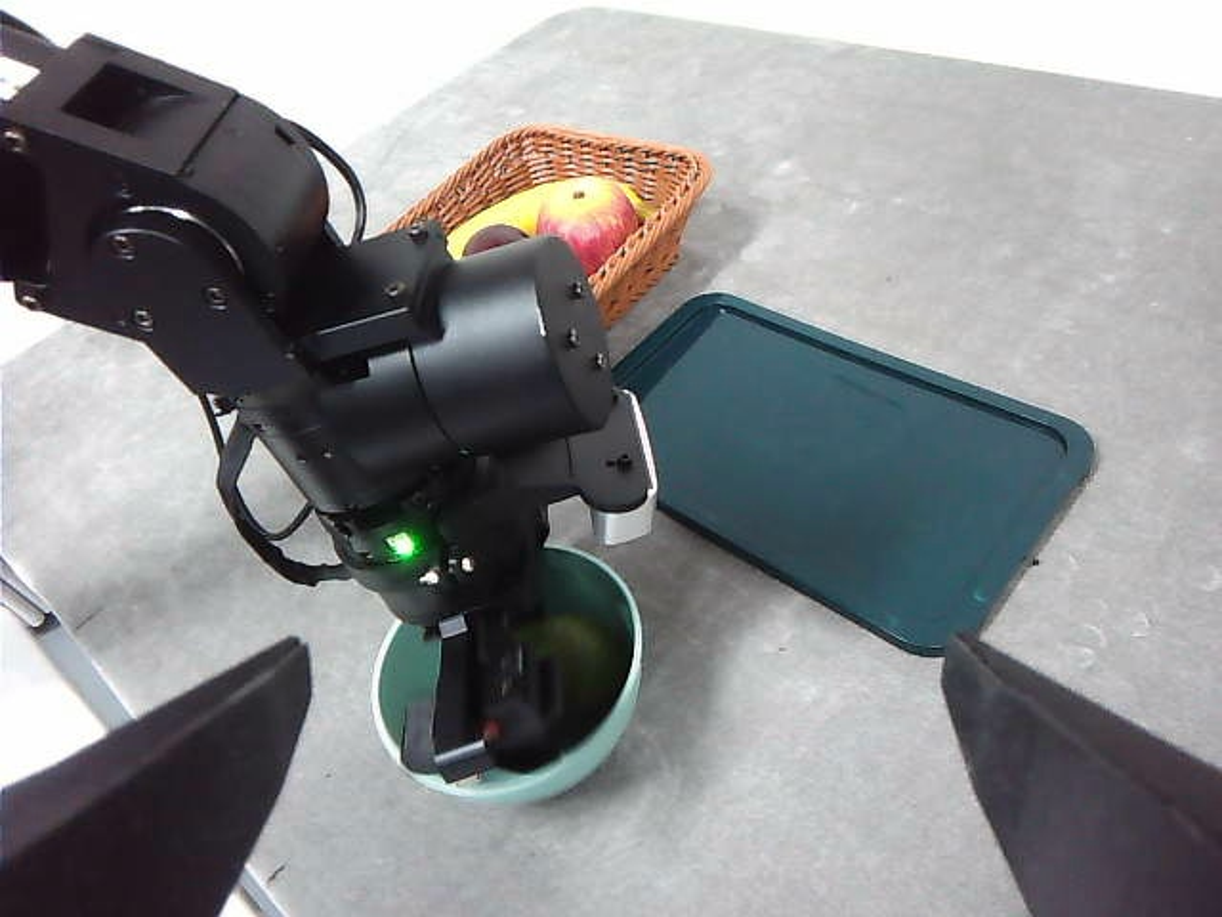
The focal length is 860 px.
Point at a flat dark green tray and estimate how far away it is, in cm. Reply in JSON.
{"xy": [860, 469], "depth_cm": 46.9}
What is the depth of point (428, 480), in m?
0.288
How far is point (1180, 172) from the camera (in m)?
0.583
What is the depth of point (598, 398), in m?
0.277
